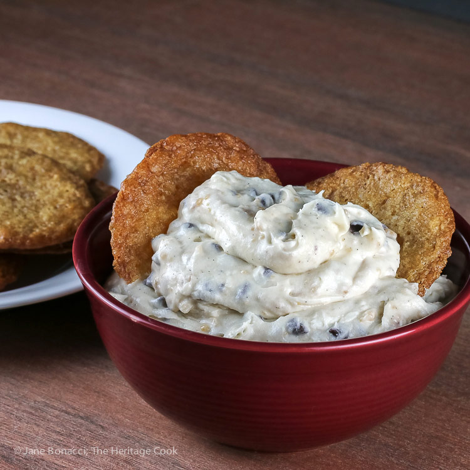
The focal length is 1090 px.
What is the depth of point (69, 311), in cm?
45.3
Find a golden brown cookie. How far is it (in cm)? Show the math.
Position in the image: (168, 191)
Edge pixels: (111, 245), (232, 136)
Size in the image = √((232 − 111)² + (245 − 136)²) = 163 px
Real size ≈ 6.0 cm
Distance = focal length × real size ÷ size in the image = 1090 × 6.0 ÷ 163 = 40.1 cm
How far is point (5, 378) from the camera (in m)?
0.417
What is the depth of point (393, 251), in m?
0.378
